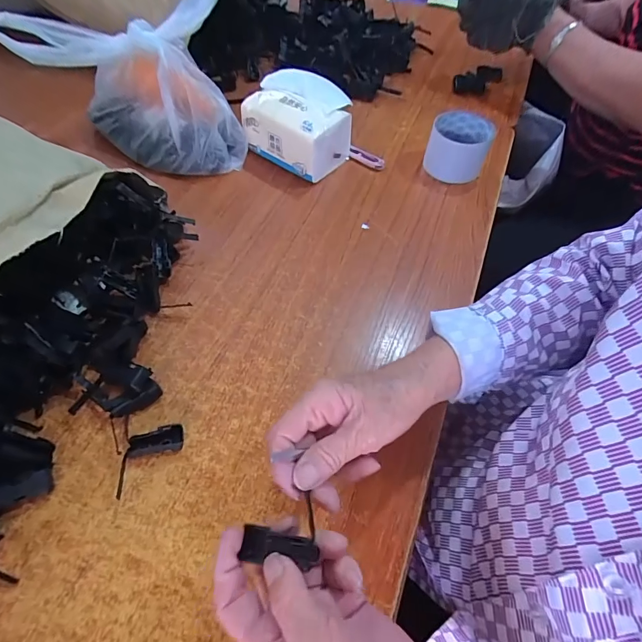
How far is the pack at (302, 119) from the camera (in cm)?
54.9
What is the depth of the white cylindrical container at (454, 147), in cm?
54.9
